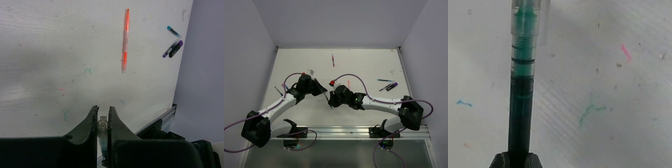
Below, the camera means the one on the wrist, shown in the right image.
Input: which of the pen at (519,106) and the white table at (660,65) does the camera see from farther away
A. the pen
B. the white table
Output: B
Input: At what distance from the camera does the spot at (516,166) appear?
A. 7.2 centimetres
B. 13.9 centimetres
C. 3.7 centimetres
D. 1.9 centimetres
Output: B
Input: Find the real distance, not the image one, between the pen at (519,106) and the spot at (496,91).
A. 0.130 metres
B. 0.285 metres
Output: A
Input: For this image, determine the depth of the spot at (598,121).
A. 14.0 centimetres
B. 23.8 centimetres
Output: B
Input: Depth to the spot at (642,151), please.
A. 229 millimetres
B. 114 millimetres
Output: A
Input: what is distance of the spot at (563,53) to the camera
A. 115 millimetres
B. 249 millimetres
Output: B
